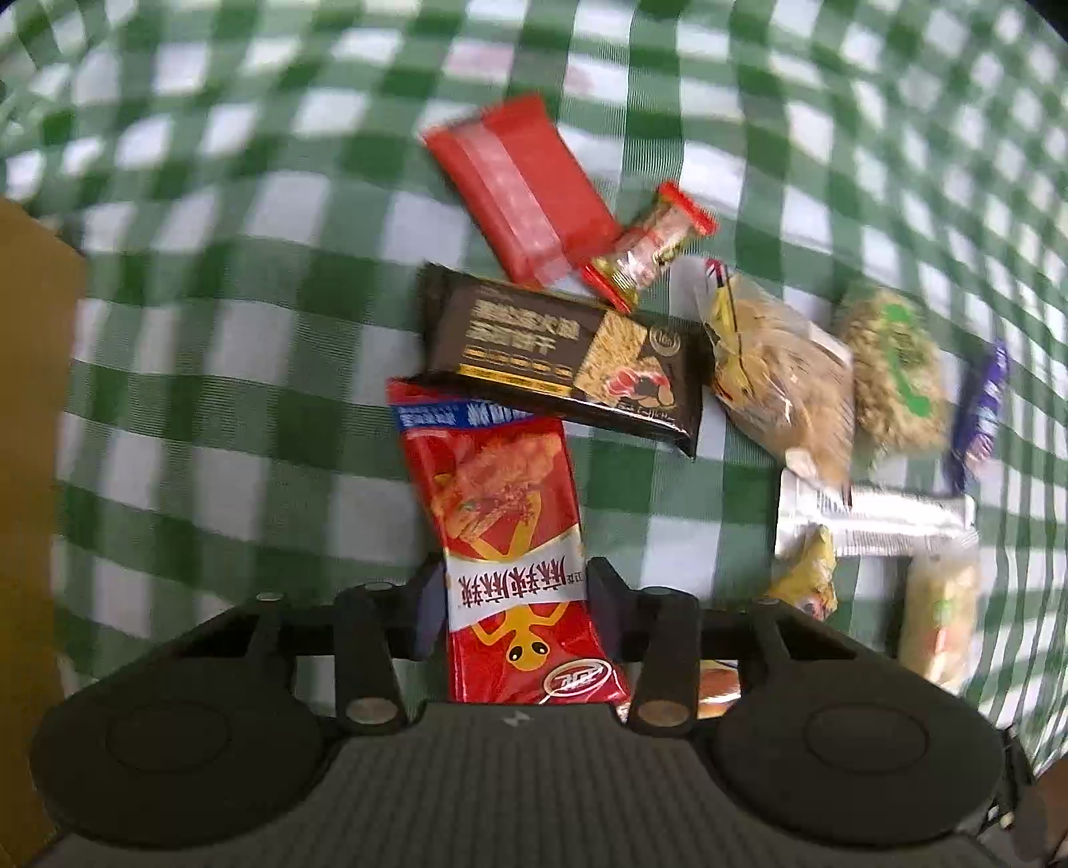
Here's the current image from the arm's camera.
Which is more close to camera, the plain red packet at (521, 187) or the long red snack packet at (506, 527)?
The long red snack packet
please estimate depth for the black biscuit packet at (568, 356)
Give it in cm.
16.4 cm
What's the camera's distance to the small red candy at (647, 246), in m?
0.173 m
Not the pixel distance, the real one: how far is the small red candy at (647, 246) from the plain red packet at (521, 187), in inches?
2.1 in
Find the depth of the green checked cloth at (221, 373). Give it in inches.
6.1 in
